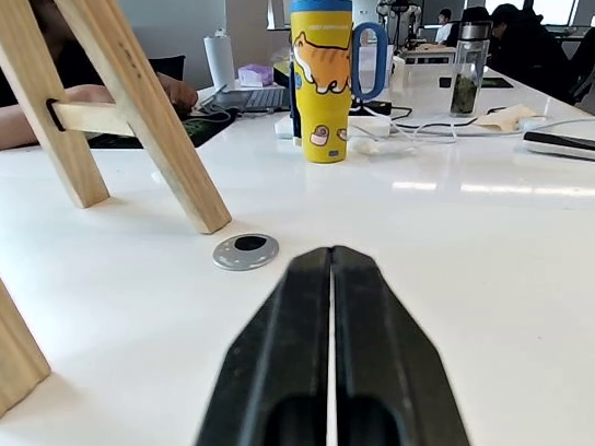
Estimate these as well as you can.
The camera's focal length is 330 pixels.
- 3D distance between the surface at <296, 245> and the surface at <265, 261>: 3.8 centimeters
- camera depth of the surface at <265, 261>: 28.3 centimeters
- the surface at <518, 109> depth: 65.9 centimeters
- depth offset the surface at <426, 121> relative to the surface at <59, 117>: 36.8 centimeters
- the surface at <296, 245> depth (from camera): 30.7 centimeters
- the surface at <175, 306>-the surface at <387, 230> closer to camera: the surface at <175, 306>
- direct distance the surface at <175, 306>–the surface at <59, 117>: 23.5 centimeters
